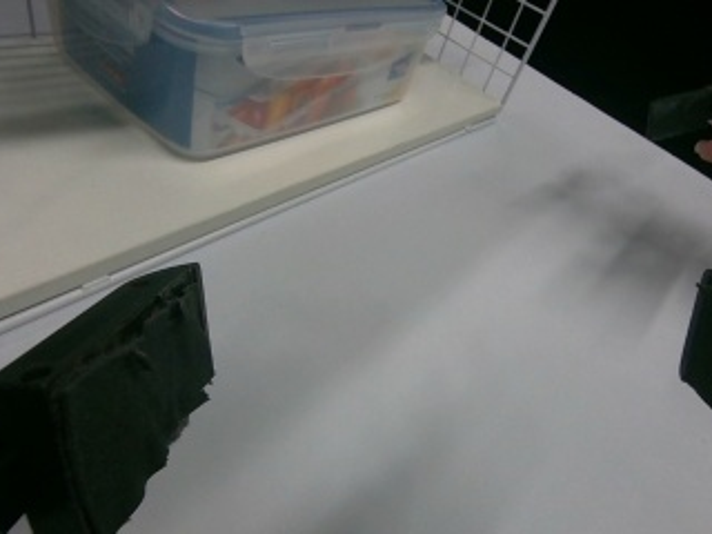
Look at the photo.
Is the distance from the camera to the container located at (250, 67) greater than the distance to the surface at (615, 201)? Write 1 for yes and 0 for no. -> 0
